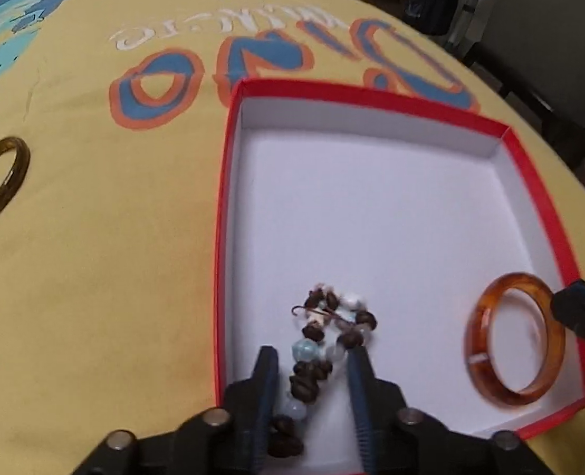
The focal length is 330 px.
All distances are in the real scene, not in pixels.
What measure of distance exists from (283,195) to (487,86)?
0.37 m

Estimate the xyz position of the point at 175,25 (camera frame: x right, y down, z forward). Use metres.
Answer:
(-0.140, -0.253, 0.306)

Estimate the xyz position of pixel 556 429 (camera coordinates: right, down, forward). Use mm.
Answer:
(155, 109, 117)

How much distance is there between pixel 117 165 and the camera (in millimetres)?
179

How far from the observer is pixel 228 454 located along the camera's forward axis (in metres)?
0.07

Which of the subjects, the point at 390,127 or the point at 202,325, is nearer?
the point at 202,325

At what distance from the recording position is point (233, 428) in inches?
2.86

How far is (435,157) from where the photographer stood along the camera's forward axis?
8.58 inches

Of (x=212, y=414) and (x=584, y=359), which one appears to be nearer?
(x=212, y=414)

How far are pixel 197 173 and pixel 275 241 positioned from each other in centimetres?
6.4

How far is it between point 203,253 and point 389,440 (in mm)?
120

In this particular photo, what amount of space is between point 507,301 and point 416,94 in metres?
0.19

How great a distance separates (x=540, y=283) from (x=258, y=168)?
187 mm

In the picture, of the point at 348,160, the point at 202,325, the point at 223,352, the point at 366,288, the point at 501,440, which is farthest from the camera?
the point at 348,160

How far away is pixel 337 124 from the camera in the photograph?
20.7cm

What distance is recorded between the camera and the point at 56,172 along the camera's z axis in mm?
171

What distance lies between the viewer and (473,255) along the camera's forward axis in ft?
0.58

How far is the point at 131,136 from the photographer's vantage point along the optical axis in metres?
0.19

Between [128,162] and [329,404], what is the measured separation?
0.18 m

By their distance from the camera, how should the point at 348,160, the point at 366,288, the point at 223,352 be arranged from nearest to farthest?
the point at 223,352 < the point at 366,288 < the point at 348,160

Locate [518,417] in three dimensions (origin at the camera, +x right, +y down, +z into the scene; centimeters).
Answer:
(12.3, 9.6, 12.4)

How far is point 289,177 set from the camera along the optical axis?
190mm

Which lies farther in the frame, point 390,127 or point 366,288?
point 390,127
